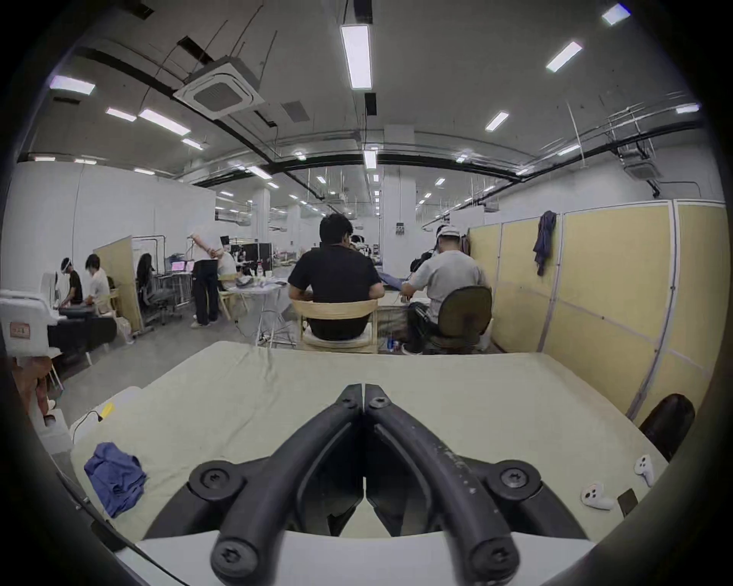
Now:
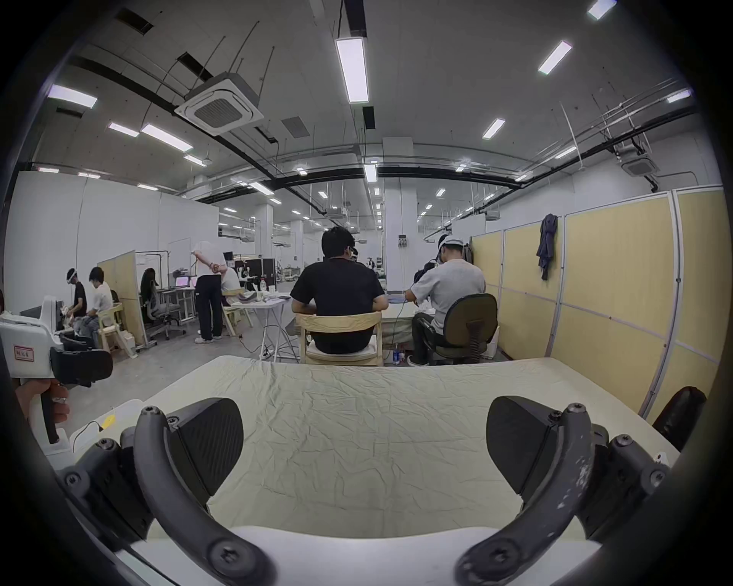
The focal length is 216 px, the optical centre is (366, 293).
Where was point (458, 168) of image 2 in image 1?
[459, 159]
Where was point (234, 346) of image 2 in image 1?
[230, 331]
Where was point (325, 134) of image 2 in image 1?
[325, 120]
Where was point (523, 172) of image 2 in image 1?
[524, 166]
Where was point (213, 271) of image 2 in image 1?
[210, 256]
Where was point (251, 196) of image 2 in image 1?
[248, 180]
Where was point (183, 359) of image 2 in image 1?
[179, 344]
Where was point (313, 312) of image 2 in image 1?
[309, 299]
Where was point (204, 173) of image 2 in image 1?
[202, 157]
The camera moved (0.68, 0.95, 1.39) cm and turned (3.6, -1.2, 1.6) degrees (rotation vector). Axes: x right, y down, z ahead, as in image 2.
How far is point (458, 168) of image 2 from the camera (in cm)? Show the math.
Match in image 1: (459, 159)
Lens distortion: too large to triangulate
Depth ≈ 568.4 cm
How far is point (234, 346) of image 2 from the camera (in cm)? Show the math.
Match in image 1: (230, 331)
Lens distortion: too large to triangulate
Depth ≈ 245.2 cm
